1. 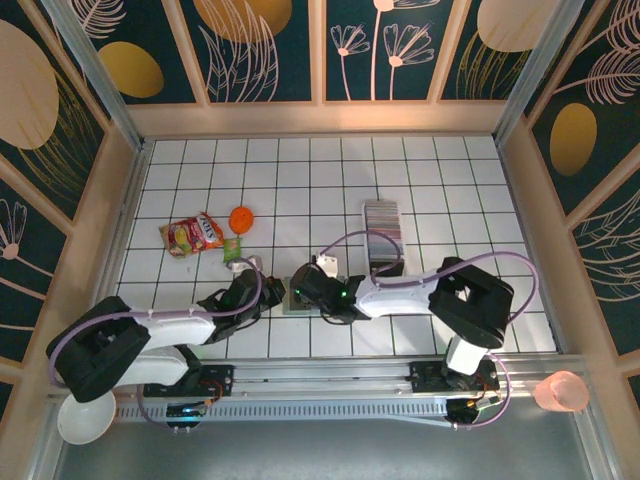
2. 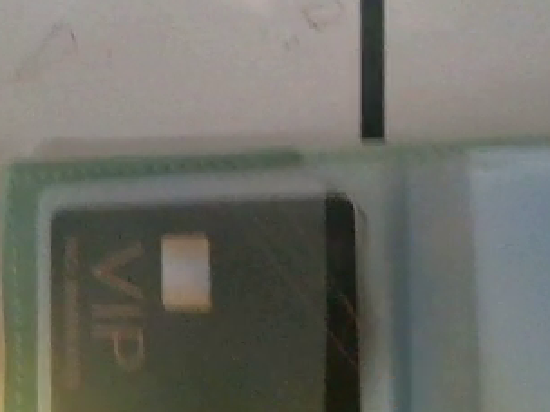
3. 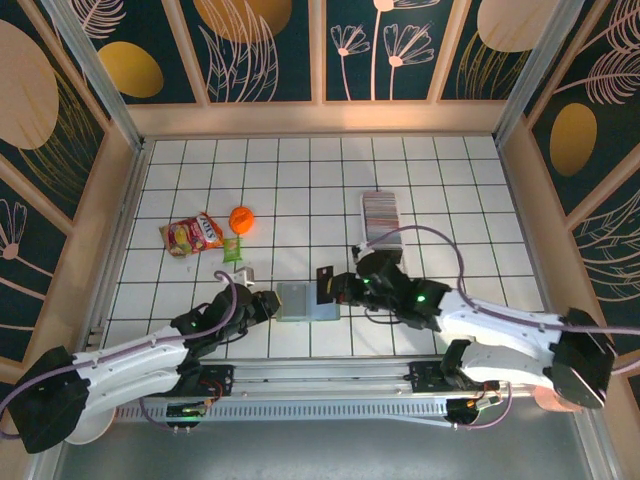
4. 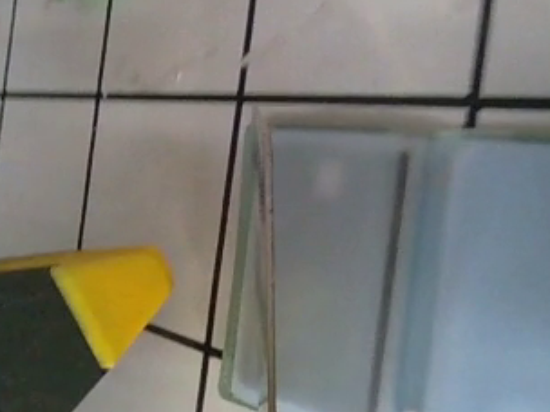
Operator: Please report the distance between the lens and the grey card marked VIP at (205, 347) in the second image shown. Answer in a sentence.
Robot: The z-distance from the camera to the grey card marked VIP at (205, 347) in the second image shown is 10.8 cm.
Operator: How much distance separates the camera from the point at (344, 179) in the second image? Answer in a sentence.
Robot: The point at (344, 179) in the second image has a depth from the camera of 11.0 cm.
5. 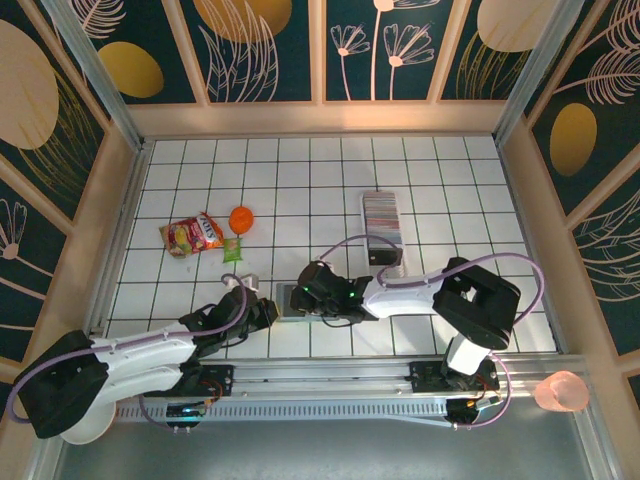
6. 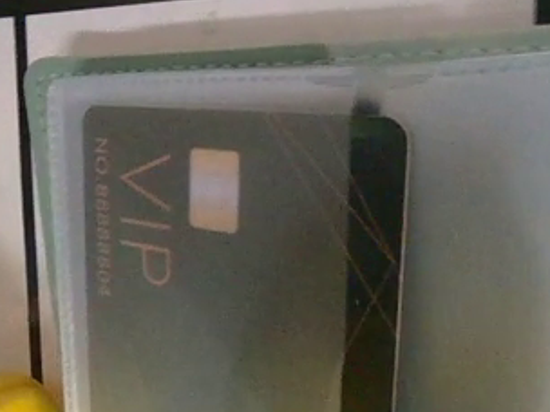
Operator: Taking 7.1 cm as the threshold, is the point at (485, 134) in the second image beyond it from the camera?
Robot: yes
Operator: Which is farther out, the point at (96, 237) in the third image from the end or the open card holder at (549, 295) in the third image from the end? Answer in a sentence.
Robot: Checking the point at (96, 237) in the third image from the end against the open card holder at (549, 295) in the third image from the end, the farther from the camera turns out to be the point at (96, 237) in the third image from the end.
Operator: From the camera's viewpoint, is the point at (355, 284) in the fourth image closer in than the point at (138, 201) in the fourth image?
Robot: yes
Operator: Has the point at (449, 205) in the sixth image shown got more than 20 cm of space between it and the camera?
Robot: no
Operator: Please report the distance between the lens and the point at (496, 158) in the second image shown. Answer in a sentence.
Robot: The camera sees the point at (496, 158) in the second image shown at a depth of 10.5 cm.
